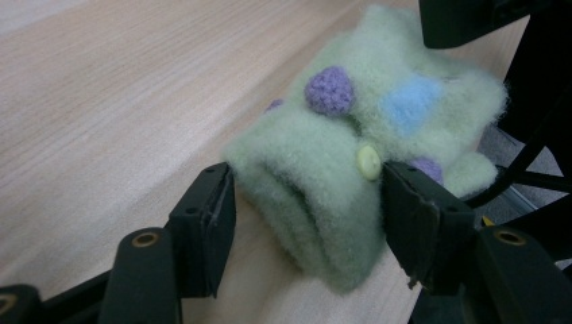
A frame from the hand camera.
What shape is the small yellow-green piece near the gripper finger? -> Round, like a button
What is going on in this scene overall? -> Black gripper fingers are positioned around a soft, fuzzy pale green item with purple and blue details. It rests on a light surface with a wood-grain look. Dark equipment and a cable are visible on the right side.
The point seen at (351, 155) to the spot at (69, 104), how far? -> Around 103 mm
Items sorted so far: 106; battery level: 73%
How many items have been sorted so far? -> So far, 106 items have been sorted.
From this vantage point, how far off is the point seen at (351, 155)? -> Around 94 mm
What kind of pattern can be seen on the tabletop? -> The tabletop has a light wood-grain pattern.
